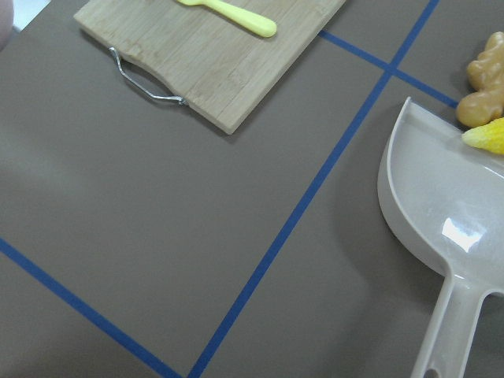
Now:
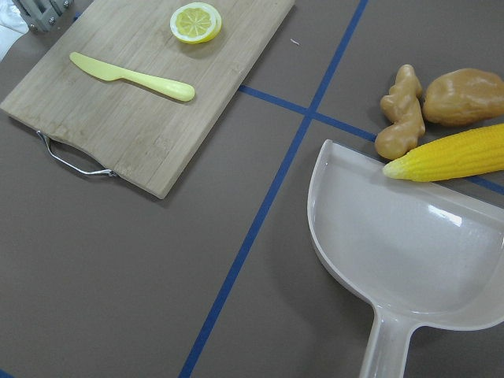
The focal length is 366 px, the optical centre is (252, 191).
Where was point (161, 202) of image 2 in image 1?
[228, 138]
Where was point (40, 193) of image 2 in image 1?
[107, 110]
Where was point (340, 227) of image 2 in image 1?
[409, 188]
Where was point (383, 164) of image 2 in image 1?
[462, 131]
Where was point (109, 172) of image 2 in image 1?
[179, 99]
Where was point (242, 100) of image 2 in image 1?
[321, 45]
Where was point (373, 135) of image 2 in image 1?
[454, 101]
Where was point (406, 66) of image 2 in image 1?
[499, 33]
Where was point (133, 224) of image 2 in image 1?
[198, 155]
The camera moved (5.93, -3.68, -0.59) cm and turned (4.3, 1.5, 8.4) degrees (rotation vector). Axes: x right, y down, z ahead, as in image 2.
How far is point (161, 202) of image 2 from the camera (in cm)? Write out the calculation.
Match in image 1: (228, 138)
Lens distortion: small
Corrected for the turn = (228, 138) rotated by (-4.3, -1.5, -8.4) degrees = (213, 170)
Parallax in x = 213 − 161 = 52 px
Pixels from centre = 213 − 252 = -39 px
Depth = (focal length × move right − pixels from centre × move ahead) ÷ parallax = (366 × 5.93 − (-39) × (-0.59)) ÷ 52 = (2170.38 − 23.01) ÷ 52 = 2147.37 ÷ 52 = 41.3 cm
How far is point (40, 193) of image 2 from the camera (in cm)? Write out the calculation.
Match in image 1: (107, 110)
Lens distortion: small
Corrected for the turn = (107, 110) rotated by (-4.3, -1.5, -8.4) degrees = (89, 160)
Parallax in x = 89 − 40 = 49 px
Pixels from centre = 89 − 252 = -163 px
Depth = (focal length × move right − pixels from centre × move ahead) ÷ parallax = (366 × 5.93 − (-163) × (-0.59)) ÷ 49 = (2170.38 − 96.17) ÷ 49 = 2074.21 ÷ 49 = 42.3 cm
